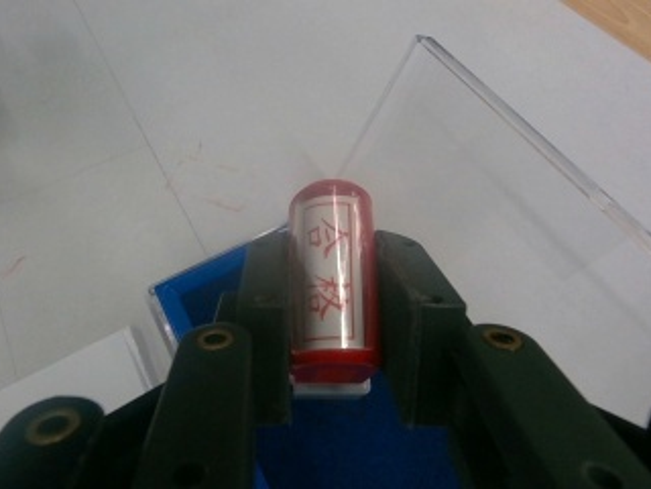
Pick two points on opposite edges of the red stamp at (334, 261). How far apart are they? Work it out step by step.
Real size ≈ 4.9 cm
Edge pixels: (333, 180), (336, 390)
Size in the image = √((336 - 333)² + (390 - 180)²) = 210 px
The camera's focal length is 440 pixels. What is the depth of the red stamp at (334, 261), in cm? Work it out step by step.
Distance = focal length · real size / size in the image = 440 · 4.9 / 210 = 10.3 cm
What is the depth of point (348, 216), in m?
0.101
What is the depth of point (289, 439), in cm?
15.4
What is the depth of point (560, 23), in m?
0.292
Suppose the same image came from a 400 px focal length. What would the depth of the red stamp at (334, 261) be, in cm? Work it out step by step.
Distance = focal length · real size / size in the image = 400 · 4.9 / 210 = 9.3 cm
